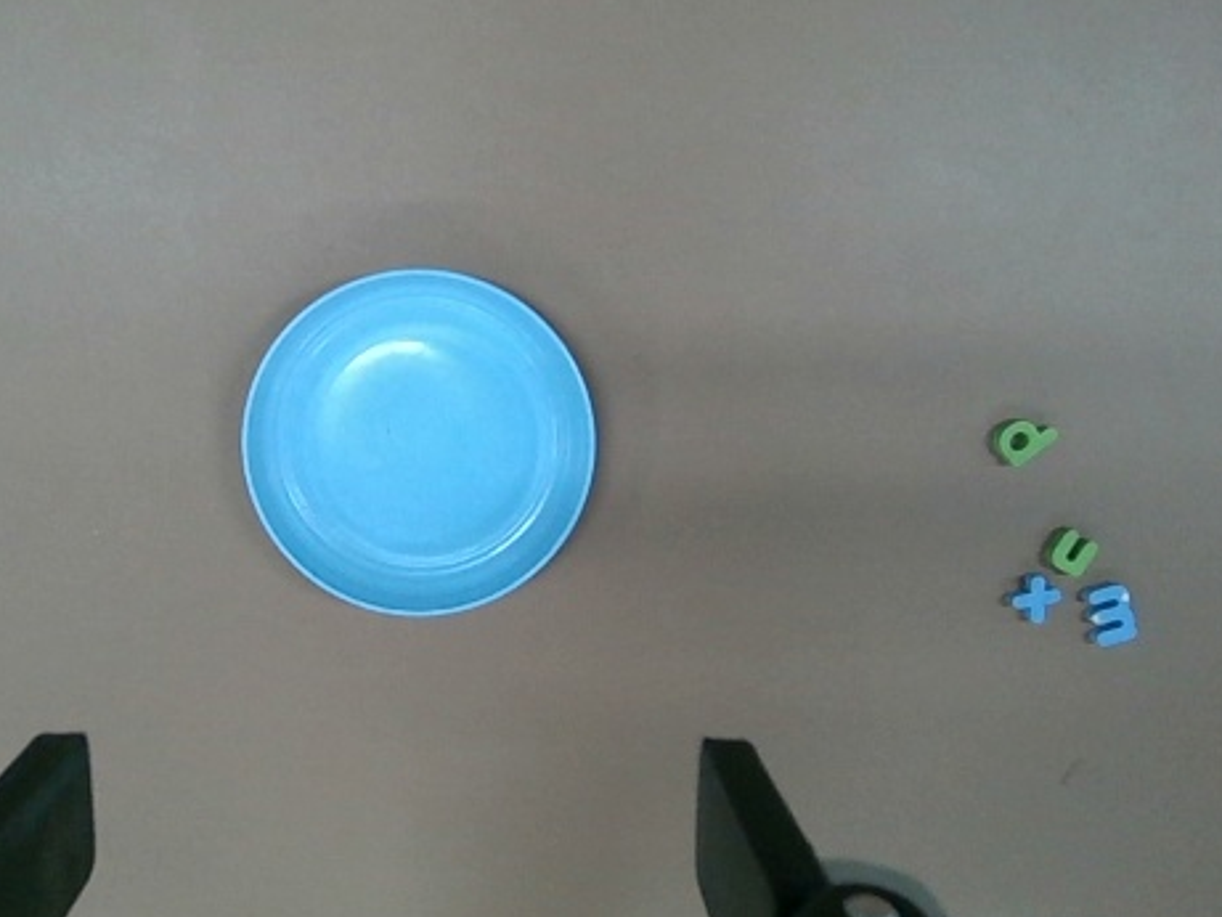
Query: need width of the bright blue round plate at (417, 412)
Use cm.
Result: Looks like 19.9 cm.
